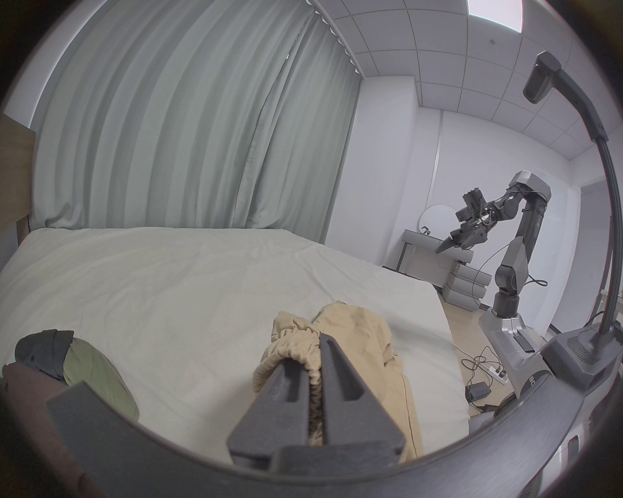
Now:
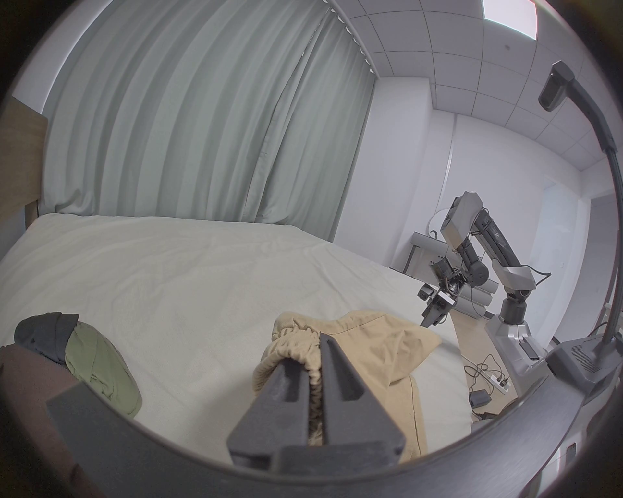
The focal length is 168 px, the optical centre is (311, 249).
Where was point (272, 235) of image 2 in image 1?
[263, 240]
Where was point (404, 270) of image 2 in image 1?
[397, 268]
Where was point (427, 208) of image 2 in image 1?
[417, 205]
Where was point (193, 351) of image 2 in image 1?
[186, 362]
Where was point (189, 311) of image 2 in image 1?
[180, 322]
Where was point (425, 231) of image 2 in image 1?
[416, 228]
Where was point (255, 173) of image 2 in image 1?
[243, 179]
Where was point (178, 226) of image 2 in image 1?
[168, 235]
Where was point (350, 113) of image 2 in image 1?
[336, 114]
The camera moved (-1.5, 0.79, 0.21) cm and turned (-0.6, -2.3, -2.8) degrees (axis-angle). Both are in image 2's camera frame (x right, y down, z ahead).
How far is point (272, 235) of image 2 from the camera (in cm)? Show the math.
Match in image 1: (263, 240)
Lens distortion: small
Without the rotation = (263, 240) rotated by (0.6, 2.3, 2.8) degrees = (271, 236)
Shift in x = 271 − 272 = -1 px, too small to triangulate
Depth ≈ 108.9 cm
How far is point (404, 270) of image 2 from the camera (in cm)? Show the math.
Match in image 1: (397, 268)
Lens distortion: too large to triangulate
Depth ≈ 231.1 cm
